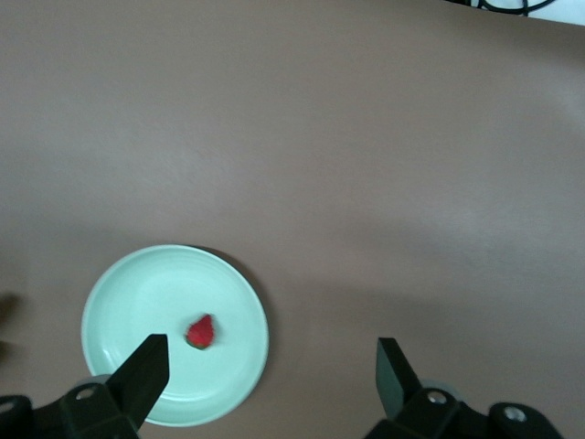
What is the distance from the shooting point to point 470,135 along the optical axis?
15.23 inches

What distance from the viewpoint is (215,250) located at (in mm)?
398

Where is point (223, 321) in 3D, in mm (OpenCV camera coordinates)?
(-81, 110, 396)

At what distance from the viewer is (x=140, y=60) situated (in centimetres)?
38.6

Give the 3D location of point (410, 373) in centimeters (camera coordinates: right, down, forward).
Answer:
(3.9, 5.1, 12.0)

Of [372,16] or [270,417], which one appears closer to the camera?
[372,16]

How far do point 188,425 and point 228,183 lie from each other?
268 millimetres

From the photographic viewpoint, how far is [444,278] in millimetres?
397

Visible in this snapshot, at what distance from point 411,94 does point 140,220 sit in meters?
0.332

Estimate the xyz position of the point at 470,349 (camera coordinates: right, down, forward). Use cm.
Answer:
(20.0, 14.4, 40.1)

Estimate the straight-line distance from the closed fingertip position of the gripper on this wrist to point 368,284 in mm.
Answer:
252

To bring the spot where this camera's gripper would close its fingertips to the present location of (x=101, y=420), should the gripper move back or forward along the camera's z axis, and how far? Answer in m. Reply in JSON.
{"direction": "back", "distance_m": 0.076}

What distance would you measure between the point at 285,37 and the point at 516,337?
0.425 meters

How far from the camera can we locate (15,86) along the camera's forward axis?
1.276 ft

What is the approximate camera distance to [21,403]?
0.098 metres

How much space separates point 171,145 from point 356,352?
311 millimetres

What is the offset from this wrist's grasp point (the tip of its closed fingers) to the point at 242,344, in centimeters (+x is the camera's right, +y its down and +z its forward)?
(-4.9, 7.3, 23.1)

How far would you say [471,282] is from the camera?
39.7cm

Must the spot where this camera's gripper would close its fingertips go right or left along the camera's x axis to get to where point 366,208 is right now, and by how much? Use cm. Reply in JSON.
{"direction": "right", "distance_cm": 9.0}

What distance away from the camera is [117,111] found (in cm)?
39.0

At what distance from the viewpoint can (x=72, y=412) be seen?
9.6cm

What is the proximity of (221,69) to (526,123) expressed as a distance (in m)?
0.340

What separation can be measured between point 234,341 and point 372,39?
36.5 centimetres
